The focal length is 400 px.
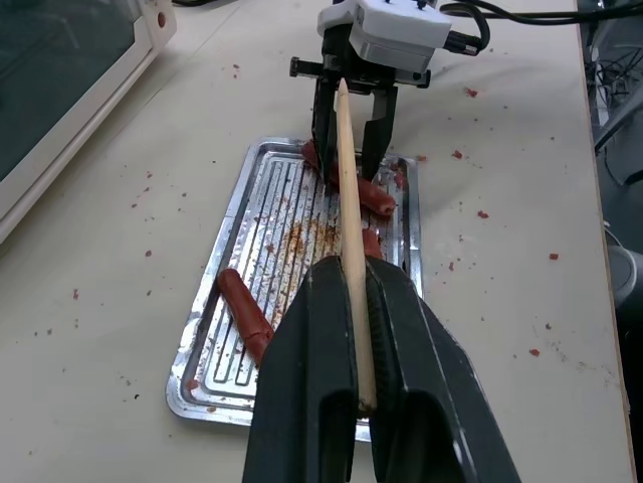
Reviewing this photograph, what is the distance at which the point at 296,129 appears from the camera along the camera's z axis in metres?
0.36

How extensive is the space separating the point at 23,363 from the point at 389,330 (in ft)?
0.85

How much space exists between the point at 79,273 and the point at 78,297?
0.02 metres

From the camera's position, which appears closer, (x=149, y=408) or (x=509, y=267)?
(x=149, y=408)

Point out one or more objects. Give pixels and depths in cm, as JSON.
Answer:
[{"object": "skewer", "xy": [350, 200], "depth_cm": 10.9}]

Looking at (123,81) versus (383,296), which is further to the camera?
(123,81)

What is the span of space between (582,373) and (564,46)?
401 mm

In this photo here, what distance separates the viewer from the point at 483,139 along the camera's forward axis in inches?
13.77

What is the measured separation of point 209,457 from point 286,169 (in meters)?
0.21

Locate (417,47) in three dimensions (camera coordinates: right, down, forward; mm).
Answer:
(57, -115, 228)

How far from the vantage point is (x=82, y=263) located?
0.28 meters

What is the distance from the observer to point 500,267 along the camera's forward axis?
0.27m

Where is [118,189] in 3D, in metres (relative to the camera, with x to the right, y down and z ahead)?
(-0.162, -0.044, 0.315)

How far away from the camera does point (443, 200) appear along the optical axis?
304mm

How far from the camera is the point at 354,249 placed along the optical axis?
0.09 meters

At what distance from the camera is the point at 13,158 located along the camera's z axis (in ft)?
0.82

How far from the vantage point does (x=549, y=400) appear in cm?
21.8

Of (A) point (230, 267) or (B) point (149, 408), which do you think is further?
(A) point (230, 267)
